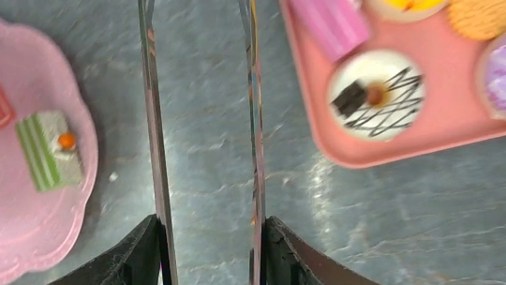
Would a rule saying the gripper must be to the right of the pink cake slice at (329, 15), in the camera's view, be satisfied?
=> no
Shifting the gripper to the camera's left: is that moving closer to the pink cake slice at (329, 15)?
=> no
